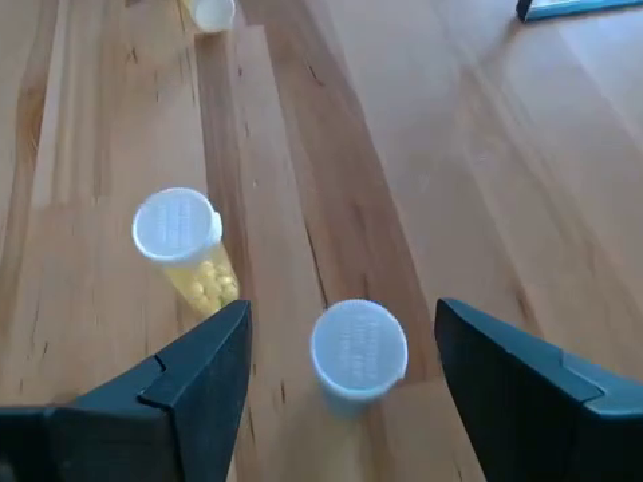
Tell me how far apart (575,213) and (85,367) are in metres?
0.232

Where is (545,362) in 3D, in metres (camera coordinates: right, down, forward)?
(0.037, 0.020, 0.072)

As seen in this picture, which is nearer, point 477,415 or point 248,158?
point 477,415

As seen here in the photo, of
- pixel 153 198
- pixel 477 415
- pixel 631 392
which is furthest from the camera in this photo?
pixel 153 198

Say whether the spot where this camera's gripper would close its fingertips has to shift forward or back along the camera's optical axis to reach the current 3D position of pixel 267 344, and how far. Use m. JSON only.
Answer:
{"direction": "forward", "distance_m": 0.071}

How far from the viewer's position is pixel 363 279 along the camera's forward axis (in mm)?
194

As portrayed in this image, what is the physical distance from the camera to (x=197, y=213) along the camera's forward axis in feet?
0.451

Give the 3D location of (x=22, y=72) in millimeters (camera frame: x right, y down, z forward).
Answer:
(-183, -103, 257)

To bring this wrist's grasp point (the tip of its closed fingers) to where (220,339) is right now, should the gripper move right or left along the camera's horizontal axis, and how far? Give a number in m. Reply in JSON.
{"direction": "left", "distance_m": 0.026}

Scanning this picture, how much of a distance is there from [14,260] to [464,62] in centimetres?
26.5

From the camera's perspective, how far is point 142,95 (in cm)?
24.8

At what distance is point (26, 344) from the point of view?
17.9 centimetres

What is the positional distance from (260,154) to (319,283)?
7.9 cm

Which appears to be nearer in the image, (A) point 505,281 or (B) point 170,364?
(B) point 170,364

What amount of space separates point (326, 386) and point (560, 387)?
65 millimetres

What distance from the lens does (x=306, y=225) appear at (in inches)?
8.16

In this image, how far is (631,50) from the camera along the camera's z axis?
266 millimetres

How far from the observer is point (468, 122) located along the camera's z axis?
0.238 m

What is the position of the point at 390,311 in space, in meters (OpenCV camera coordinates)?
(0.030, 0.030, 0.188)

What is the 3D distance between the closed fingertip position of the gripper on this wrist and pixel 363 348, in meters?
0.014

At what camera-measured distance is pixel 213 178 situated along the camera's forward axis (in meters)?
0.220

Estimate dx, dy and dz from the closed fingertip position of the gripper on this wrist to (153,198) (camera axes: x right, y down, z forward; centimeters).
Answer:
(-6.2, -3.2, 3.0)

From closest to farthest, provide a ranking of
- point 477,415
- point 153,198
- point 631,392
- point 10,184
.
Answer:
point 631,392 < point 477,415 < point 153,198 < point 10,184

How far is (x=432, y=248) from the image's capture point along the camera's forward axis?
202 millimetres

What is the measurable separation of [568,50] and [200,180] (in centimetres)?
23.3

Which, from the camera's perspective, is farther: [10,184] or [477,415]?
[10,184]

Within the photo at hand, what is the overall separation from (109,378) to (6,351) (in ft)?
0.157
